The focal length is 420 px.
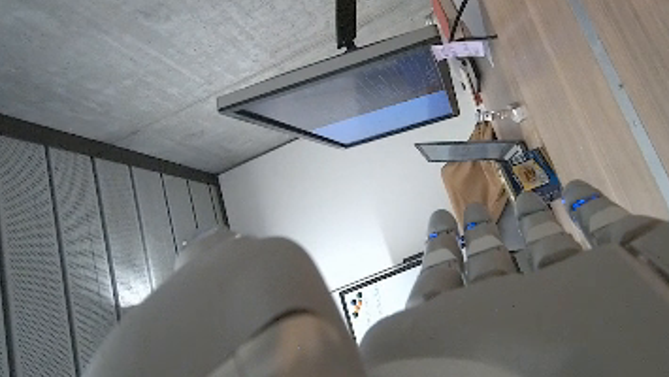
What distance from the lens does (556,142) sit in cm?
46.3

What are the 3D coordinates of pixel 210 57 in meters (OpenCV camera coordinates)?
(-0.463, -0.466, 1.679)

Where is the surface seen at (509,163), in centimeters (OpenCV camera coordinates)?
(31.6, -4.2, 70.9)

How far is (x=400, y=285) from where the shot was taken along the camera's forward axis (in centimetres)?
209.6

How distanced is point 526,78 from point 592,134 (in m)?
0.176

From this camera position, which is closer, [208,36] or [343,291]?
[208,36]

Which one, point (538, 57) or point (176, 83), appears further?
point (176, 83)

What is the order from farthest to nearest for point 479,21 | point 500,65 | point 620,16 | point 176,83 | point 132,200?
point 132,200 → point 176,83 → point 479,21 → point 500,65 → point 620,16

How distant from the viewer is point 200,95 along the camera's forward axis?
1.907 meters

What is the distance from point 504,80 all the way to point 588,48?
0.471 meters

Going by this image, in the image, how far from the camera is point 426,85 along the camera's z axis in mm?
821

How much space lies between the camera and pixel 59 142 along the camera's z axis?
1857 millimetres

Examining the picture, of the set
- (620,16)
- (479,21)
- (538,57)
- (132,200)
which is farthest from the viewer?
(132,200)

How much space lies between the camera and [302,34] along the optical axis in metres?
1.698

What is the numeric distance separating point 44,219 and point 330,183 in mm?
1286

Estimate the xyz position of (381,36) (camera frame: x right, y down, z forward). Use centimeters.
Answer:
(22.4, -63.4, 186.2)

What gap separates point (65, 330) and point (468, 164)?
160.0 centimetres

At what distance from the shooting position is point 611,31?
0.240 metres

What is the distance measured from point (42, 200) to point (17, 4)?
2.314ft

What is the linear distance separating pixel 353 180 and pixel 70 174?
128.8cm

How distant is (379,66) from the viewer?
649 mm

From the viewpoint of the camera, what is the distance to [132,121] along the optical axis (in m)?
1.965
